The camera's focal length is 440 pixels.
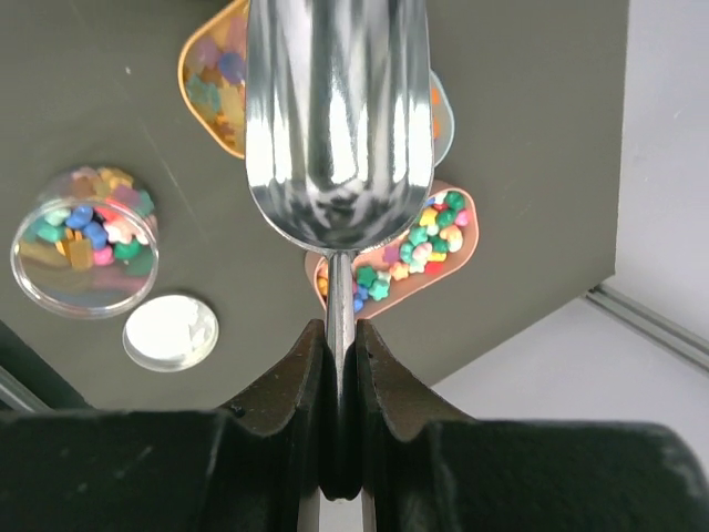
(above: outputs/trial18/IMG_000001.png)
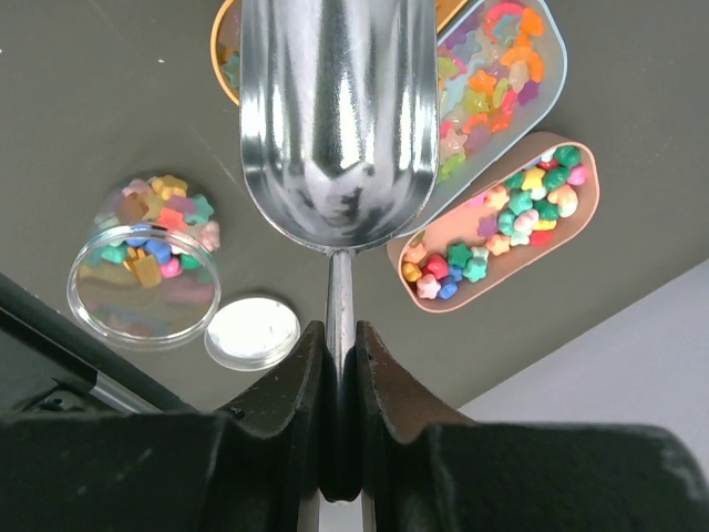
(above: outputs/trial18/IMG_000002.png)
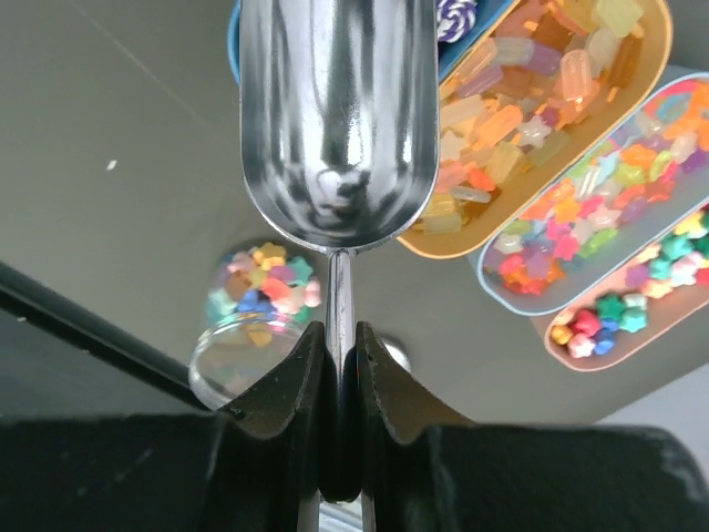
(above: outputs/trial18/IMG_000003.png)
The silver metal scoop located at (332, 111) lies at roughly 11.3 cm from the camera.
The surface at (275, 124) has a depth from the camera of 11.6 cm.
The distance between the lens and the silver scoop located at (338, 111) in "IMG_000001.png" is 11.7 cm.
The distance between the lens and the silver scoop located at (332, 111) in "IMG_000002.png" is 11.7 cm.
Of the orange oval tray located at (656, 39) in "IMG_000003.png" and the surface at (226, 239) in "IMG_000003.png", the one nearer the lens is the orange oval tray located at (656, 39) in "IMG_000003.png".
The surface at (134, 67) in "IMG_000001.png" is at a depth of 32.4 cm.
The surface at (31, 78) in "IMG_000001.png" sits 30.4 cm from the camera.
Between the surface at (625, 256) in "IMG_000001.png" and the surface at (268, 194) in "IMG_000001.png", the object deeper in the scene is the surface at (625, 256) in "IMG_000001.png".
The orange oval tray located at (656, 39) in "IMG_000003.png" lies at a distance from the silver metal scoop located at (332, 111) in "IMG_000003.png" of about 23.4 cm.
